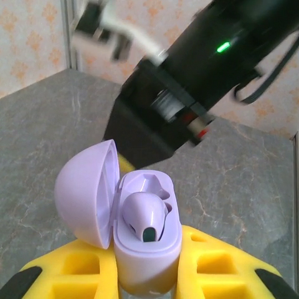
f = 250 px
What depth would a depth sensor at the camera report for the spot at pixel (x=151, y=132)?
Approx. 0.181 m.

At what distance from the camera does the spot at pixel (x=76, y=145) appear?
Approx. 0.506 m.

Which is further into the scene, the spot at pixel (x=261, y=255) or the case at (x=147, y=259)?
The spot at pixel (x=261, y=255).

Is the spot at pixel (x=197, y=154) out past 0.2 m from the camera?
Yep.

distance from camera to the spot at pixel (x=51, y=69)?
Approx. 0.776 m.

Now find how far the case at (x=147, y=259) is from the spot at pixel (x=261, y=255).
Approx. 0.368 m.

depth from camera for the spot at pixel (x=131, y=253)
Approx. 0.063 m.

